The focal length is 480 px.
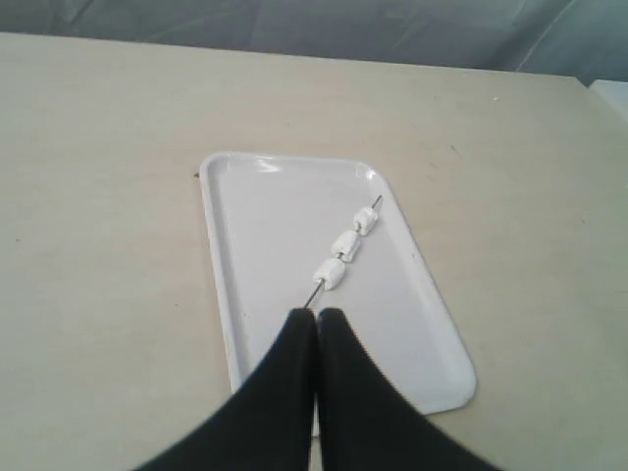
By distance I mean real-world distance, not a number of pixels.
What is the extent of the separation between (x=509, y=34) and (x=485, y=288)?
1.932ft

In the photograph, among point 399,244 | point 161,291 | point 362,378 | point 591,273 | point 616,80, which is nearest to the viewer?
point 362,378

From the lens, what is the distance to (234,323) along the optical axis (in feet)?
1.160

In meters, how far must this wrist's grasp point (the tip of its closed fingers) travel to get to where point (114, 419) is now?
0.225

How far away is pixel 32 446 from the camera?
26.6cm

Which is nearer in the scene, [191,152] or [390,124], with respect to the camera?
[191,152]

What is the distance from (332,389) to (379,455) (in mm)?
20

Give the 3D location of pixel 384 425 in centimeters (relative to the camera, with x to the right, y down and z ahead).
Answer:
(1.0, 3.0, 7.0)

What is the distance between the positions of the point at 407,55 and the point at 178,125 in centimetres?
50.9

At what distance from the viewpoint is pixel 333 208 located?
1.533ft

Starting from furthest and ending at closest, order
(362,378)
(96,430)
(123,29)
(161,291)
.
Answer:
(123,29) → (161,291) → (96,430) → (362,378)

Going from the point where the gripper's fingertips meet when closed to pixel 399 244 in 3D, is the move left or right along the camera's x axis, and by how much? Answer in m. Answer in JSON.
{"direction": "right", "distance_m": 0.083}

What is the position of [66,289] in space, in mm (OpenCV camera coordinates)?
(-166, 51, 328)

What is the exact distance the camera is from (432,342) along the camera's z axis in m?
0.407

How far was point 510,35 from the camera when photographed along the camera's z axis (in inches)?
34.37

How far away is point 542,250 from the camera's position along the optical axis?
0.548 metres

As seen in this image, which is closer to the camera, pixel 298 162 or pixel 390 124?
pixel 298 162

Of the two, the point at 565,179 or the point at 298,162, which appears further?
the point at 565,179

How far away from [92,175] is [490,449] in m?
0.376

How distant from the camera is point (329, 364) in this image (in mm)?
89

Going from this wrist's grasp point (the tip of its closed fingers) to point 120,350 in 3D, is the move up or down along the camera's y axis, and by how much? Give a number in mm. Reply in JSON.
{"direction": "down", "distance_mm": 57}

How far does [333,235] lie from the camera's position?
17.52 inches

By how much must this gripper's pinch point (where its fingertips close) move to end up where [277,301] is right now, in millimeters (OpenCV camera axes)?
(-29, 37, 259)

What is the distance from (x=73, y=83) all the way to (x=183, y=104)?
10.1 centimetres

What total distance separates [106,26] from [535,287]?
609 millimetres

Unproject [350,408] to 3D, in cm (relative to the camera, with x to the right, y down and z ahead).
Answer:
(0.6, 3.0, 7.4)

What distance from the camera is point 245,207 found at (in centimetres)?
42.8
